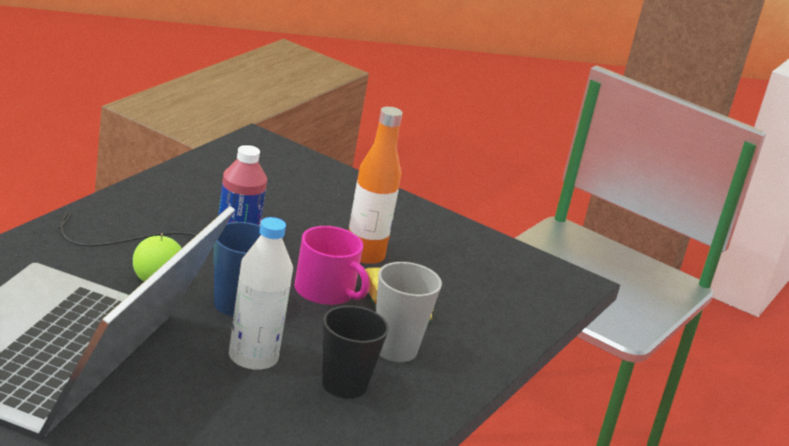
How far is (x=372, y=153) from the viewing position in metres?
1.948

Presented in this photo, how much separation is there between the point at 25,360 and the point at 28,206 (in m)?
2.277

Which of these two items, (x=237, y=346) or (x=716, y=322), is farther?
(x=716, y=322)

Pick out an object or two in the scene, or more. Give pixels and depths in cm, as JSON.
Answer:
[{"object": "laptop", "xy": [65, 324], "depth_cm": 172.2}]

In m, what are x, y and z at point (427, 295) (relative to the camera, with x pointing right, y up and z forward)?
(0.042, -0.092, 1.746)

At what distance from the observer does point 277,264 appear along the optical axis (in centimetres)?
167.1

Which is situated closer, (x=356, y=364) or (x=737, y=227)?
(x=356, y=364)

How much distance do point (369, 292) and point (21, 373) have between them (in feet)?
1.673

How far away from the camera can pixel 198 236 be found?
162.3 cm

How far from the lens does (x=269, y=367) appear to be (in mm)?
1739

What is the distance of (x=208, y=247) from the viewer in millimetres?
1708

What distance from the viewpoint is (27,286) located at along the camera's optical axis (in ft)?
5.851

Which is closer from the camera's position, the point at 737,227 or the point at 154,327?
the point at 154,327

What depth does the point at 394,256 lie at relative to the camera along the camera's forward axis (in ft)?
6.701

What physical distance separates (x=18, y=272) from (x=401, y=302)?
51.5cm

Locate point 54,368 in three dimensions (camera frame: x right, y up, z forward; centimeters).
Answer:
(-40.3, -17.3, 163.9)

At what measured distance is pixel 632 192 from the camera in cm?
316.5

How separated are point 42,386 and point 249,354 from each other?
0.257 meters
